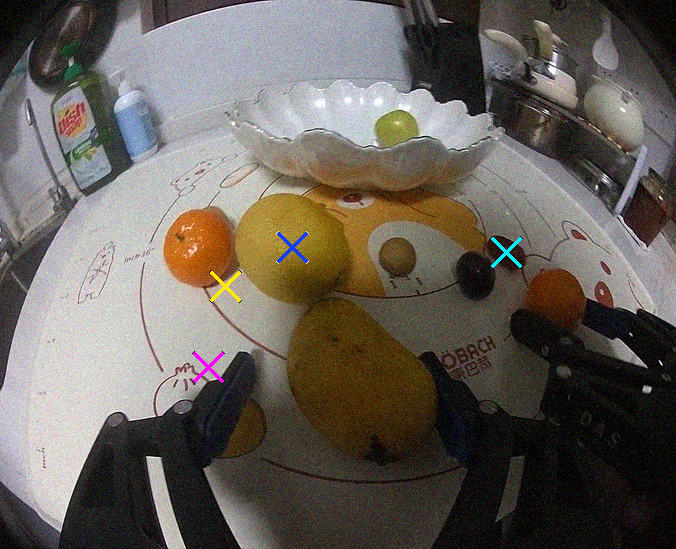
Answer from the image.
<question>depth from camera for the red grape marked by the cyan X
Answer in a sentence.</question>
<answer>The depth is 0.16m.</answer>
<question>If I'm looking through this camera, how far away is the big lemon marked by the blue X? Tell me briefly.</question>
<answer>Depth: 0.11m.</answer>
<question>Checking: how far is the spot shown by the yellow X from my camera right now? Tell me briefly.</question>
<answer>Roughly 0.15m.</answer>
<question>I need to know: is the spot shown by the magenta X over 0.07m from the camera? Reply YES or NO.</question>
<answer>YES</answer>
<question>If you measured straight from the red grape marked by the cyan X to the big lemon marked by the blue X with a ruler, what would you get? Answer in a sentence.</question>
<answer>It's about 0.15m.</answer>
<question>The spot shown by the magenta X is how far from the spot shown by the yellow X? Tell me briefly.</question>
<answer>Estimated: 0.05m.</answer>
